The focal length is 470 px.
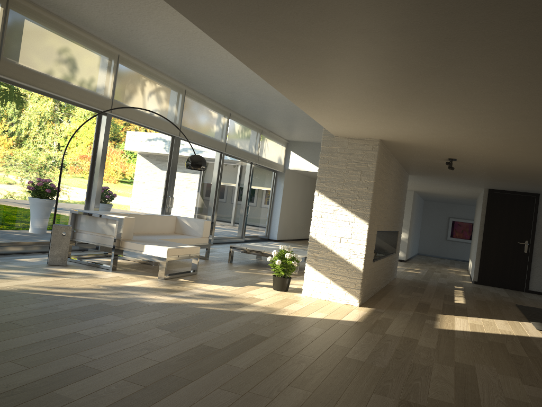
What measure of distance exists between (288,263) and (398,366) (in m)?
2.55

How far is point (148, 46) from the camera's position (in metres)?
6.71

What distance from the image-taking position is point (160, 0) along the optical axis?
5.05 metres

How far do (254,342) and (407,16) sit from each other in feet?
7.99

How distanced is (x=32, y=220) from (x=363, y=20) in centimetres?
538

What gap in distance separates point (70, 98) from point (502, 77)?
212 inches

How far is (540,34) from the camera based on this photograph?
2.16 m

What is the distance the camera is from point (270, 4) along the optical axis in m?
2.21

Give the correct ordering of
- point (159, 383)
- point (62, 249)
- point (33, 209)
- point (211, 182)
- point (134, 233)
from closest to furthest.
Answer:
point (159, 383) < point (62, 249) < point (33, 209) < point (134, 233) < point (211, 182)

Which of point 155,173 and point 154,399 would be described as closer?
point 154,399

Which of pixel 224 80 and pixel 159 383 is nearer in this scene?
pixel 159 383

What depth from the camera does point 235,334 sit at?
11.9 ft

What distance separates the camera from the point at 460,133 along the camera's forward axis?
179 inches

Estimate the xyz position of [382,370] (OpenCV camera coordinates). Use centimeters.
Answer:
(76, 118, 321)

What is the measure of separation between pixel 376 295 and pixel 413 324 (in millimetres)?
1532

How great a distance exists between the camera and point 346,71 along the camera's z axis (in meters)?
3.08

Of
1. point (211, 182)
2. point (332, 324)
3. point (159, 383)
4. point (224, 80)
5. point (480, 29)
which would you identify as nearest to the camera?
point (480, 29)

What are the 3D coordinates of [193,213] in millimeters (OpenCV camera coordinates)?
(-1598, 326, 9675)

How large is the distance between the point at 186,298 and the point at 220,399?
2337 mm

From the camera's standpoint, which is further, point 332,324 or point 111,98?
point 111,98

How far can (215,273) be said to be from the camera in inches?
255

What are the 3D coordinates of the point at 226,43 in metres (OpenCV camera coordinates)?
(-0.27, -0.93, 2.84)

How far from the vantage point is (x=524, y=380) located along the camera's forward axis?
3416mm
